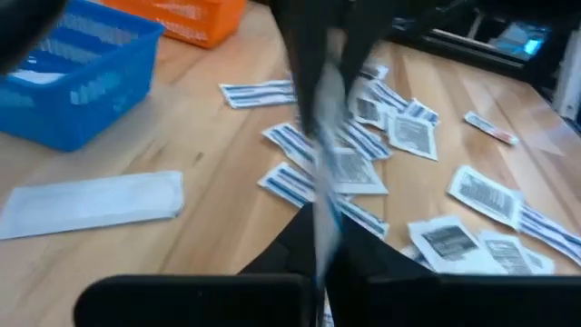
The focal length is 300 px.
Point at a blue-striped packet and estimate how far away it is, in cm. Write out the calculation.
Pixel: (366, 142)
Opposite edges: (345, 125), (386, 158)
Size in pixels = √((386 − 345)² + (158 − 125)²) = 53 px
Real size ≈ 4.9 cm
Depth = focal length × real size ÷ size in pixels = 300 × 4.9 ÷ 53 = 27.7 cm
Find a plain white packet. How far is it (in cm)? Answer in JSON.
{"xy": [71, 205], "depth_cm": 16.4}
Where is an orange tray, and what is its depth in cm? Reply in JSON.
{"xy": [201, 22], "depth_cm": 31.7}
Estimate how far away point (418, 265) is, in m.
0.063
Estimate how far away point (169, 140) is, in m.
0.219
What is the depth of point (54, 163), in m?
0.183
